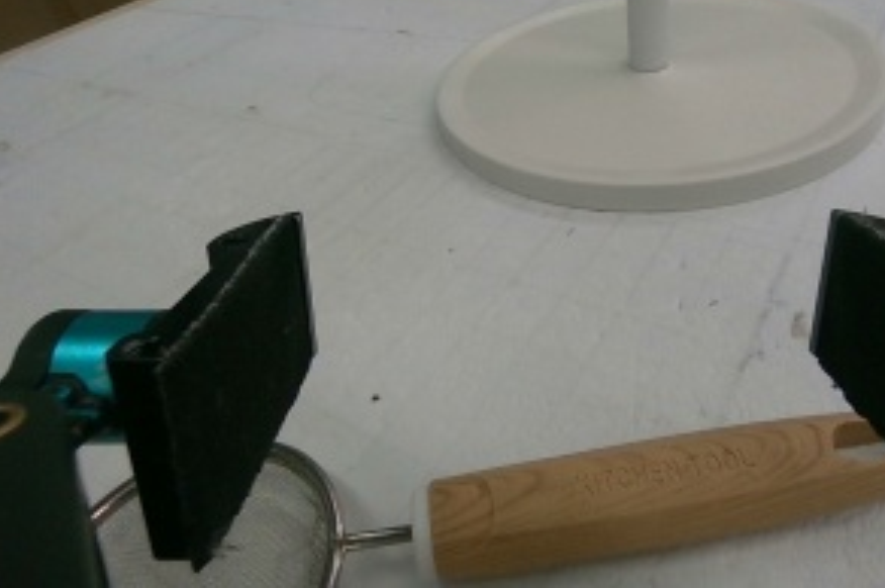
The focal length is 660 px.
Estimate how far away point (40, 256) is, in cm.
28.2
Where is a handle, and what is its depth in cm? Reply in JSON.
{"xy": [656, 489], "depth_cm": 13.9}
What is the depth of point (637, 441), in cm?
15.2
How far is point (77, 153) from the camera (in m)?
0.364
